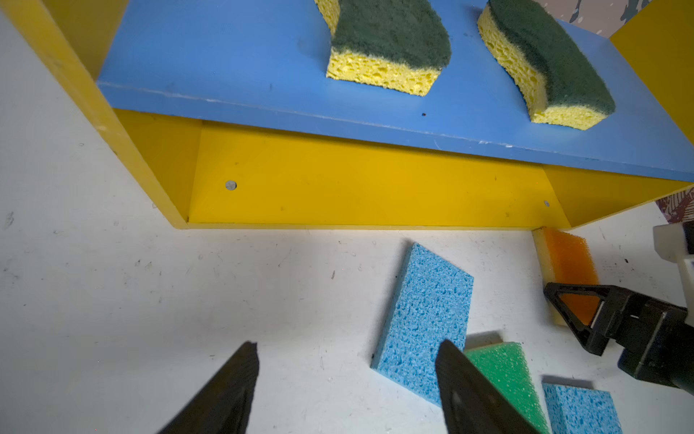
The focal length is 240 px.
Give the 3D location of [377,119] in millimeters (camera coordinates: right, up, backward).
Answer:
(17, 45, -129)

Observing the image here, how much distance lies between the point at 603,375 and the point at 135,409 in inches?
18.06

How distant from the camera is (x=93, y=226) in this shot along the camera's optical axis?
0.195 meters

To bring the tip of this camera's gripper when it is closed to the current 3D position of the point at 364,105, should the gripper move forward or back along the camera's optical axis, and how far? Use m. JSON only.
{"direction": "forward", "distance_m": 0.036}

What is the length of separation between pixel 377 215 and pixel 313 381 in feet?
0.507

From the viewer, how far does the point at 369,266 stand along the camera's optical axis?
0.824ft

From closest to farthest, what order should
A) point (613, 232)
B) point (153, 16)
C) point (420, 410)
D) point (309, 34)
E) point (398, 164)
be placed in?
point (153, 16)
point (309, 34)
point (420, 410)
point (398, 164)
point (613, 232)

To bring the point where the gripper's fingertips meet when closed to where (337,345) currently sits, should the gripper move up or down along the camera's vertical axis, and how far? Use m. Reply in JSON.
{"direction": "down", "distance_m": 0.058}

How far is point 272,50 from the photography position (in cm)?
12.6

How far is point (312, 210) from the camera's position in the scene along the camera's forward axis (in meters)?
0.245

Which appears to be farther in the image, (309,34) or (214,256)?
(214,256)

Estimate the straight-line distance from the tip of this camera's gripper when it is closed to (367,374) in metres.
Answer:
0.143

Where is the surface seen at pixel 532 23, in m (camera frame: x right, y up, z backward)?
(0.146, 0.137, -0.190)

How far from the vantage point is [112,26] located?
10.0 cm

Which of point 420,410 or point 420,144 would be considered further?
point 420,410

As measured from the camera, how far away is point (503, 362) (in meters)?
0.229

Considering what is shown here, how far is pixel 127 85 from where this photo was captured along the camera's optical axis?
0.095 m

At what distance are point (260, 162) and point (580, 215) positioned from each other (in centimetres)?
43.3

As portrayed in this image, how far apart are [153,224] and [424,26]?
24.6 centimetres

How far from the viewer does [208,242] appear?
0.705 feet

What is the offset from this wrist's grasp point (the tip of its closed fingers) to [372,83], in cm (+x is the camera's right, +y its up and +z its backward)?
(1.6, 11.8, -4.3)

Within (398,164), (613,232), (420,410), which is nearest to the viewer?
(420,410)

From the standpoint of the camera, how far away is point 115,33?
0.336 feet

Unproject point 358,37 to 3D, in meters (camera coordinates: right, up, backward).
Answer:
(0.006, 0.077, -0.115)

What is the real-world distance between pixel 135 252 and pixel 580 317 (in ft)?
1.531

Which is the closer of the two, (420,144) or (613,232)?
(420,144)

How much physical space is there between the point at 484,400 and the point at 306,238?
7.65 inches
